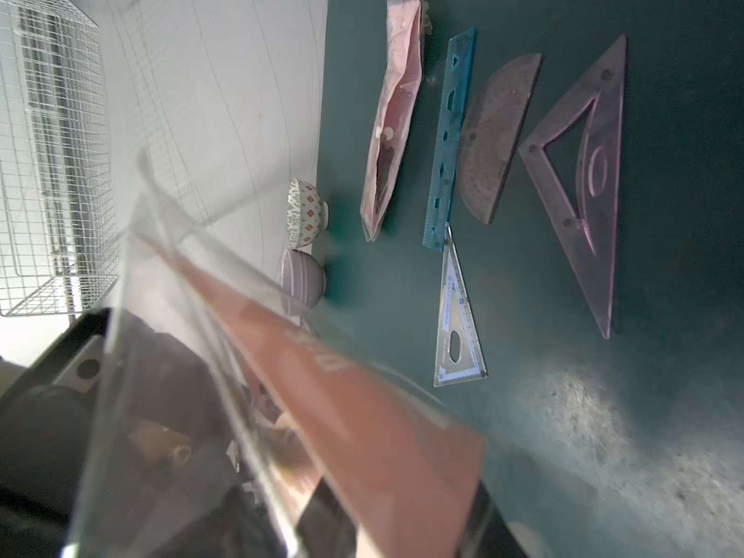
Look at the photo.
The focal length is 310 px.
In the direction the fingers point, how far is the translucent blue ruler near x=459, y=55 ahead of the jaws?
About 235 millimetres, forward only.
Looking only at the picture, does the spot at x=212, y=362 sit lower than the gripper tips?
No.
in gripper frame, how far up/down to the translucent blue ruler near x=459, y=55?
Go 122 millimetres up.
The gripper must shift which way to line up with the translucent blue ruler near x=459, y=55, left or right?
Confirmed: right.
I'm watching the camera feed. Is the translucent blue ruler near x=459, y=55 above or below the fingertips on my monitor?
In the photo, the translucent blue ruler near x=459, y=55 is above the fingertips.
